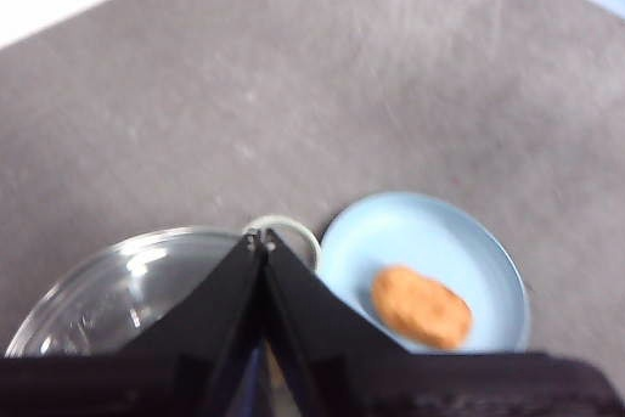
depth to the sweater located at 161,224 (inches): Not found.
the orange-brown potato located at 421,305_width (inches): 2.4
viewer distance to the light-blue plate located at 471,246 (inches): 22.9
